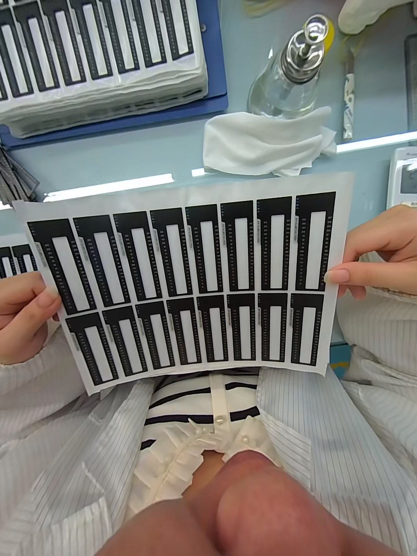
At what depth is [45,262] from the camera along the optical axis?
0.556 feet

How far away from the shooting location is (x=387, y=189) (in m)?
0.264

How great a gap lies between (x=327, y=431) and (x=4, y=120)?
1.703 feet

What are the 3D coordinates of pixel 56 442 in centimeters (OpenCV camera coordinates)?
(-17.6, 19.0, 22.7)

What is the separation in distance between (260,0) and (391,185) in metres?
0.291

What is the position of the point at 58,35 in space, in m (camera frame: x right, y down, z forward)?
(-0.171, -0.276, 0.223)

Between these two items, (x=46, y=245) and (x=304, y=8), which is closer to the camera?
(x=46, y=245)

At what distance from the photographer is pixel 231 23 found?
0.254 metres

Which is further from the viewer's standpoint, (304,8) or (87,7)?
(304,8)

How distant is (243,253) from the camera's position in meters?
0.191

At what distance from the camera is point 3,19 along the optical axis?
0.220 m

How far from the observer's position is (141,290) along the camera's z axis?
202 mm

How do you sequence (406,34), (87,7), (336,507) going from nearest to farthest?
(336,507) → (87,7) → (406,34)

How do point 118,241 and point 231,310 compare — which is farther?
point 231,310

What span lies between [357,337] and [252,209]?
233 mm

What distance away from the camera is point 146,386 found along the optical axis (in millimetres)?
294

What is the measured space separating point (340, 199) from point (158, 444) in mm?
292

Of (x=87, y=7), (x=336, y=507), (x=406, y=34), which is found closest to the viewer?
(x=336, y=507)

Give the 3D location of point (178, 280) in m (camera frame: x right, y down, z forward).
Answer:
(-0.031, 0.002, 0.202)

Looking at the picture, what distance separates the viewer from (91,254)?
0.592 ft

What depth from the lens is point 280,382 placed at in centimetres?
27.5

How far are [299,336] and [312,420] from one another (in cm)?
10.1

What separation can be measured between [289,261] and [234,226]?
6.2 cm
